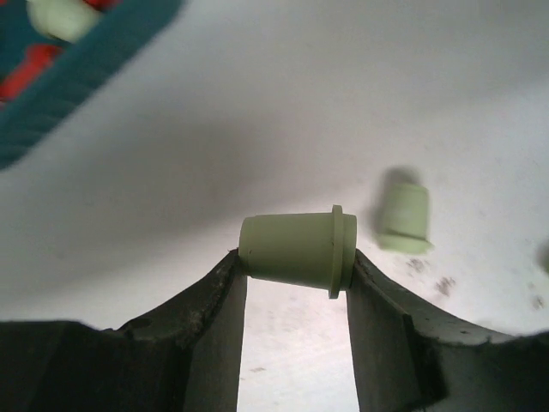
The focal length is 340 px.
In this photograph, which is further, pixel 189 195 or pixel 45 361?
pixel 189 195

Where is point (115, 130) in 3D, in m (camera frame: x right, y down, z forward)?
(-0.117, -0.057, 0.244)

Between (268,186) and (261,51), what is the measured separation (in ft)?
0.313

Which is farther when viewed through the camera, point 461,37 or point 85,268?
point 85,268

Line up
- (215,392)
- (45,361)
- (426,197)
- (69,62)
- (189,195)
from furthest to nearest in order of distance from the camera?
(189,195), (426,197), (69,62), (215,392), (45,361)

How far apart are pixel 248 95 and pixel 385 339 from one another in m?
0.196

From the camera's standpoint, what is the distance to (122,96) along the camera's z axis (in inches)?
9.55

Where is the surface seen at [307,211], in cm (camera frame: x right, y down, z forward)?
(2.3, 0.3, 23.9)

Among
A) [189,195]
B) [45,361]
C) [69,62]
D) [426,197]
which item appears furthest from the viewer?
[189,195]

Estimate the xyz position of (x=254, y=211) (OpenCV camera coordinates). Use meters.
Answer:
(-0.015, 0.003, 0.241)

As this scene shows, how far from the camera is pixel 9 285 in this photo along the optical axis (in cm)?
25.6

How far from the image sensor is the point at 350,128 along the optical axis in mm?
234

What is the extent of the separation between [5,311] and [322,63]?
0.303 meters

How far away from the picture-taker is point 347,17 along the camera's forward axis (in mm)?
231

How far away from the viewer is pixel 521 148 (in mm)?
230

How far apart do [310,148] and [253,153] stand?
0.041 metres

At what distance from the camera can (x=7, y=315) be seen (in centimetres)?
25.8

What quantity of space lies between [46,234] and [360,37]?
0.271 meters

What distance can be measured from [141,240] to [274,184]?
106 millimetres

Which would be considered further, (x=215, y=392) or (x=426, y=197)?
(x=426, y=197)

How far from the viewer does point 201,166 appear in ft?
0.794

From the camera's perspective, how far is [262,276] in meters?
0.136

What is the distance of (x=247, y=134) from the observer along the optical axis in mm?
239
